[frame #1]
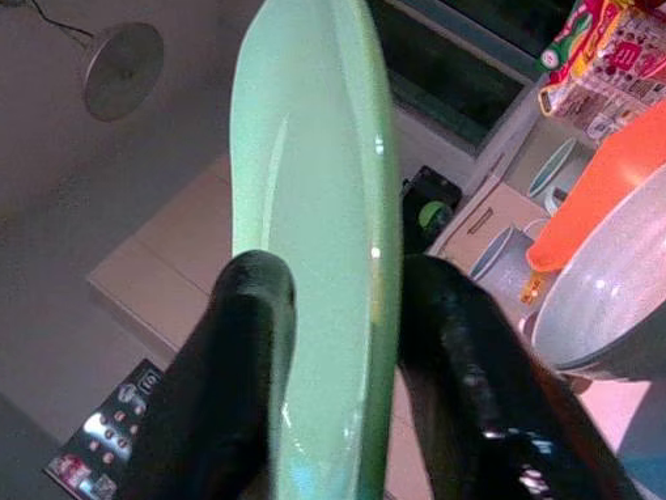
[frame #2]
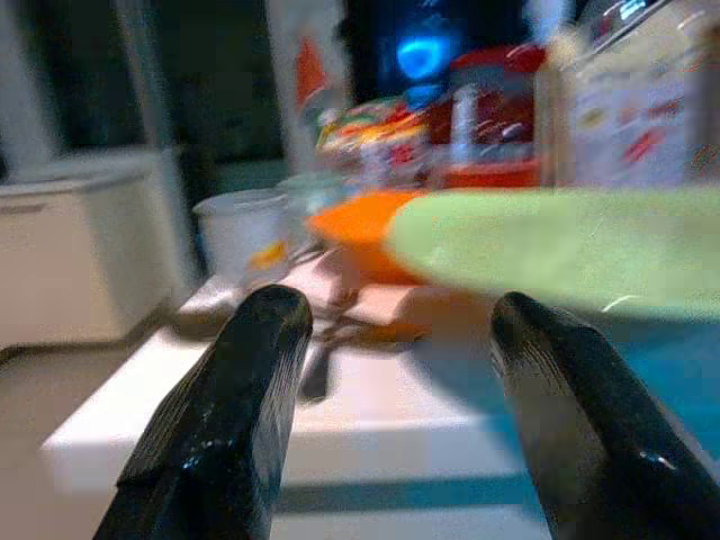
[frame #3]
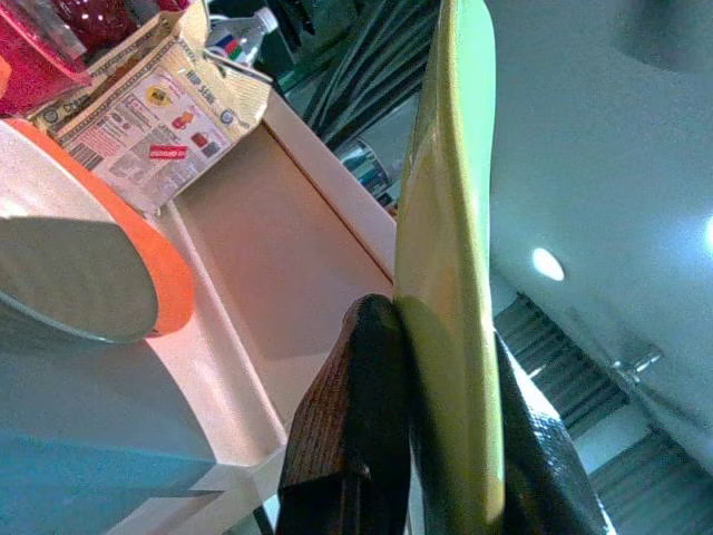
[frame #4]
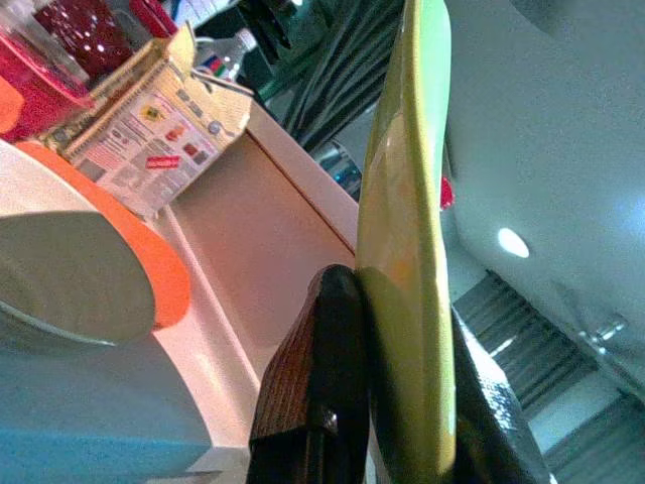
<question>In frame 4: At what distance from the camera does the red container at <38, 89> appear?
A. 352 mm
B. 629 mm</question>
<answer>A</answer>
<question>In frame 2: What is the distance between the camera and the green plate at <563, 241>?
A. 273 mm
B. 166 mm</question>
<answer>A</answer>
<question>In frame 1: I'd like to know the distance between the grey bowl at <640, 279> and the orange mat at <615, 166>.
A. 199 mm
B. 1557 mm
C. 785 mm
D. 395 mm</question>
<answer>A</answer>
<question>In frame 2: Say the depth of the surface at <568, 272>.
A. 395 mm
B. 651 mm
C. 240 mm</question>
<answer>C</answer>
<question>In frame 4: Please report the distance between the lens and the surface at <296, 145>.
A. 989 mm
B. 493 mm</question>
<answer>B</answer>
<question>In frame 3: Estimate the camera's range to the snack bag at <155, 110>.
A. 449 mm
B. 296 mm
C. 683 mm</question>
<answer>A</answer>
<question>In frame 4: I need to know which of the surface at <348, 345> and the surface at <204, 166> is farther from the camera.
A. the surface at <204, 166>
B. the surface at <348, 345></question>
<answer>A</answer>
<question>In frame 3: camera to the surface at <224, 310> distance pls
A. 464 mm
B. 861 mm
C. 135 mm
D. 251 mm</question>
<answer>A</answer>
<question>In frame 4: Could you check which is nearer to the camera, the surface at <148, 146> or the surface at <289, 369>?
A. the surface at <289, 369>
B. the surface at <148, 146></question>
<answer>A</answer>
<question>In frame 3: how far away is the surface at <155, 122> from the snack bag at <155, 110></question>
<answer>12 mm</answer>
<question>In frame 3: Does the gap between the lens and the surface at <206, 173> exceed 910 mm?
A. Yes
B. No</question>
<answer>B</answer>
